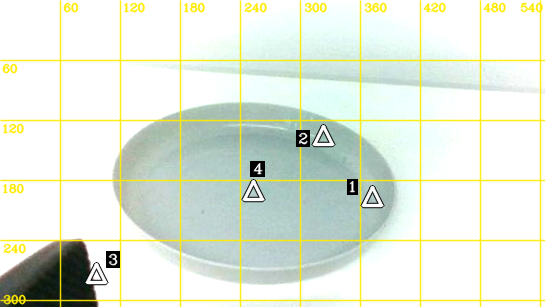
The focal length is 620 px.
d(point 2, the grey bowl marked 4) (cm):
8.8
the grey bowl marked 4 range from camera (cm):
43.3
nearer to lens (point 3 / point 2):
point 3
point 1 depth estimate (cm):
43.8
